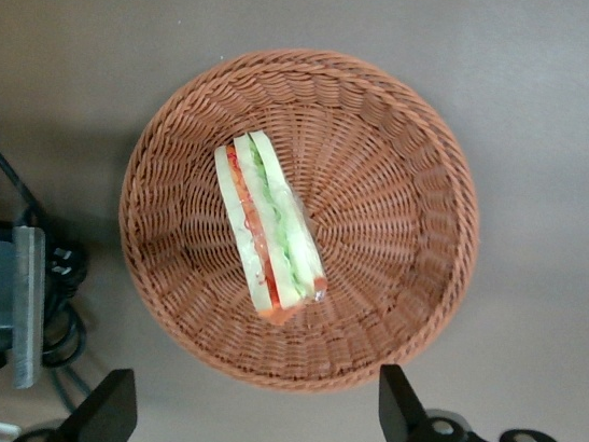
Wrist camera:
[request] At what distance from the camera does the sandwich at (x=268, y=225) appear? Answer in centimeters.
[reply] roughly 29.8 cm
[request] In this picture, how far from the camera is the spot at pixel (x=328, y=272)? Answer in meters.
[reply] roughly 0.386 m
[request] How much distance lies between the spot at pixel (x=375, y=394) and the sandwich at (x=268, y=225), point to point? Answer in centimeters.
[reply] roughly 25.4 cm
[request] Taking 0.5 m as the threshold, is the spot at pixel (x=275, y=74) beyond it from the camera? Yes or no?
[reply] no
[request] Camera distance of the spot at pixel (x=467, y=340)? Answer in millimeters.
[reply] roughly 411 mm
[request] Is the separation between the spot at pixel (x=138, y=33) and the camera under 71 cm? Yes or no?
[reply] yes
